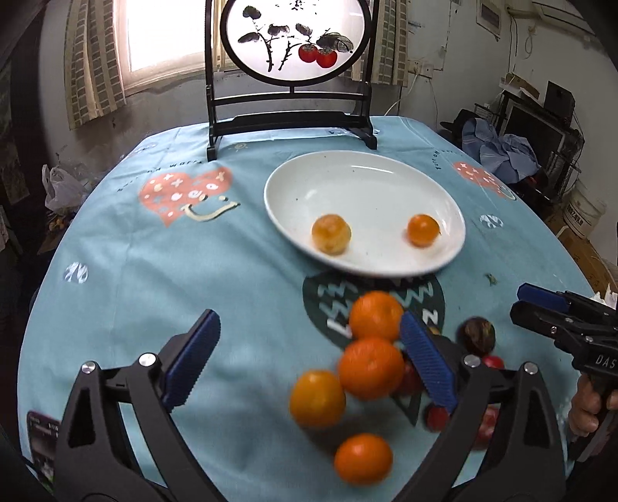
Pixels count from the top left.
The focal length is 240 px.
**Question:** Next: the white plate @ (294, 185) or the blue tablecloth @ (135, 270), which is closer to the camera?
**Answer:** The blue tablecloth

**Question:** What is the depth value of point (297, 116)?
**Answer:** About 46.7 cm

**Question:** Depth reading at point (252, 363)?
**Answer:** About 16.4 cm

